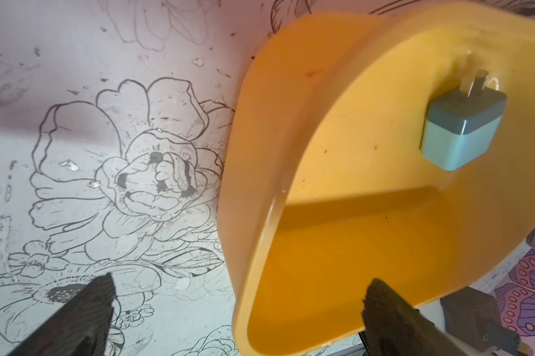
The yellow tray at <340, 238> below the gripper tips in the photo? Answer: No.
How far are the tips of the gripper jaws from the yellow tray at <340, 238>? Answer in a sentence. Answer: The yellow tray at <340, 238> lies roughly 13.7cm from the fingertips.
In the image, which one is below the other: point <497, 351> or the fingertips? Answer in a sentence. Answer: In the image, point <497, 351> is below the fingertips.
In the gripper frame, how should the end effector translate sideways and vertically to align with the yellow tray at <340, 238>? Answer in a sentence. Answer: The sideways and vertical offset from the gripper's axis to the yellow tray at <340, 238> is 7.5cm to the right and 6.8cm down.
